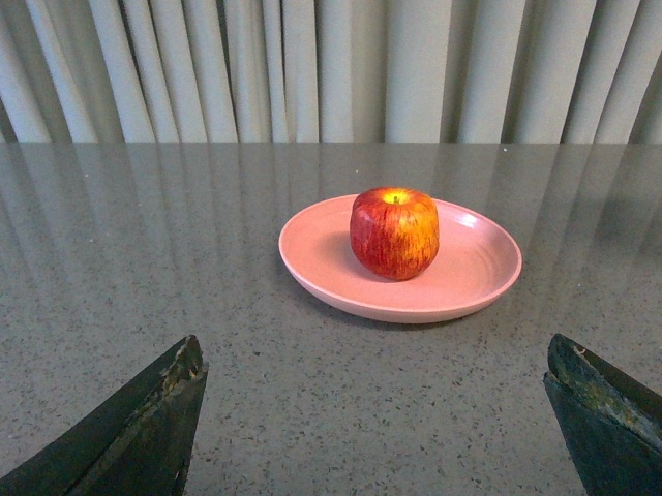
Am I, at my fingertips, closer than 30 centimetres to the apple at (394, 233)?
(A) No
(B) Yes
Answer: (B) Yes
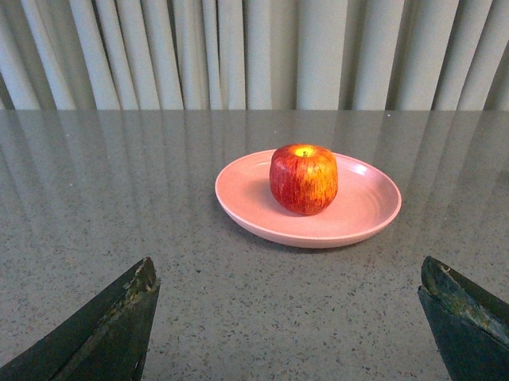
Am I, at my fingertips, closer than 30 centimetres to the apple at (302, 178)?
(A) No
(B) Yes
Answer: (B) Yes
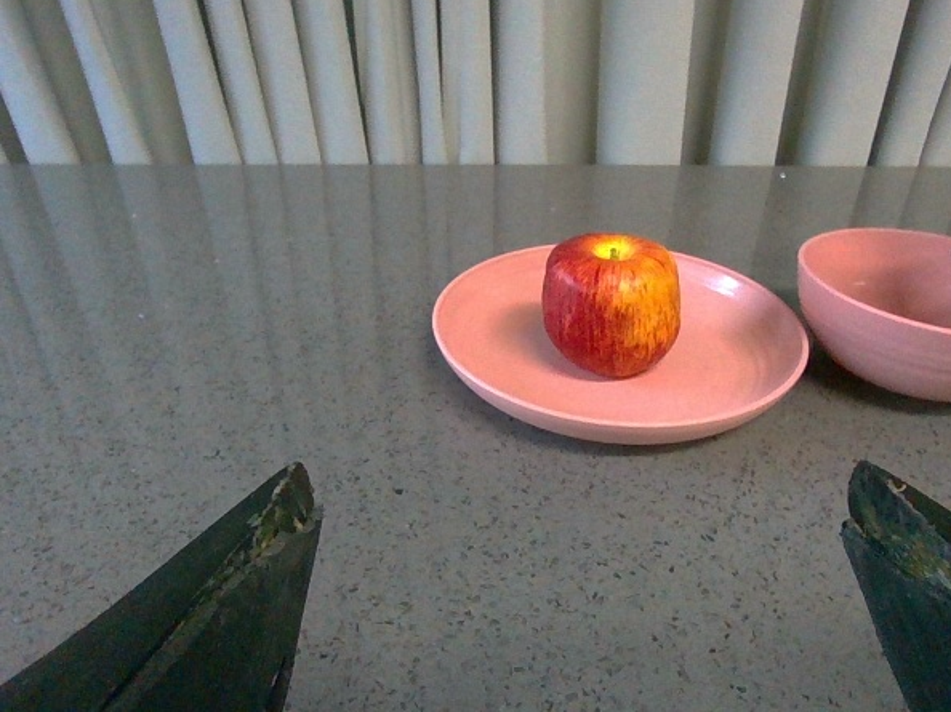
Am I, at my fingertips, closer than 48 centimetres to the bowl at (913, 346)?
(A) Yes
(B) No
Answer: (A) Yes
